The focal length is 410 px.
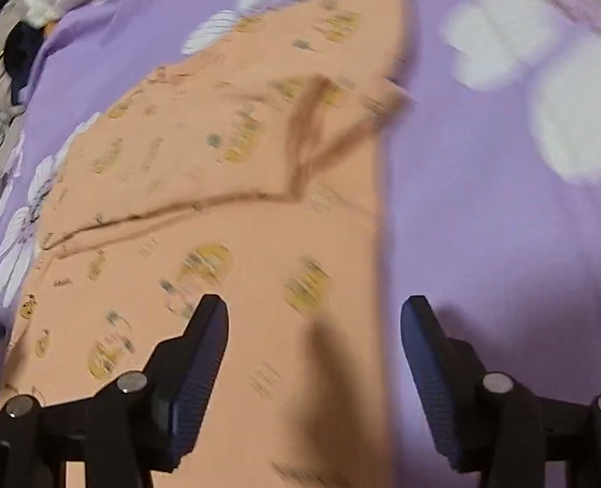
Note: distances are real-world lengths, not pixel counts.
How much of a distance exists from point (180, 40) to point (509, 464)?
479mm

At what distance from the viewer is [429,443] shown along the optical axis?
0.13 meters

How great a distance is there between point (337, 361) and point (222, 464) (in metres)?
0.07

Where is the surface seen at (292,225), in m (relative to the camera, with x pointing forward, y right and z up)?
(0.192, -0.004, 0.009)

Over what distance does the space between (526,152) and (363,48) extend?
122 millimetres

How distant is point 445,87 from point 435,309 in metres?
0.11

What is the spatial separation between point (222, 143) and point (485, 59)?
0.17m

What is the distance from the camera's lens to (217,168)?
0.24 m

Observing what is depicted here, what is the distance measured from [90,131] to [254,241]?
1.079ft

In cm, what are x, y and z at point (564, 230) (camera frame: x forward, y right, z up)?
(12.9, 9.9, 0.3)

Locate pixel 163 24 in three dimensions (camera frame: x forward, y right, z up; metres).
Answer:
(0.445, -0.182, 0.278)

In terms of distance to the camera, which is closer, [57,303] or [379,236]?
[379,236]

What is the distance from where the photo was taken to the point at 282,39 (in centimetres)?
27.6

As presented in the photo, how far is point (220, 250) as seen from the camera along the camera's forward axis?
0.700ft

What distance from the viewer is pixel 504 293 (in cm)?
13.4

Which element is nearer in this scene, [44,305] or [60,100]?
[44,305]

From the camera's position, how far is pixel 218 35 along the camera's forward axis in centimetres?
36.1

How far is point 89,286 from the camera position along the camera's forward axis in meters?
0.27

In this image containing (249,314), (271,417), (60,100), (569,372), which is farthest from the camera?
(60,100)

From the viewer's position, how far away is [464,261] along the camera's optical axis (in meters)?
0.15

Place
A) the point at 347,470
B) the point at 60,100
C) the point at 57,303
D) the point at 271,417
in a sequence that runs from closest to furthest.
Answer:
the point at 347,470
the point at 271,417
the point at 57,303
the point at 60,100

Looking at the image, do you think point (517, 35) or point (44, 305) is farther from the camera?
point (44, 305)

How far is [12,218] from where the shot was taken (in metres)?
0.49
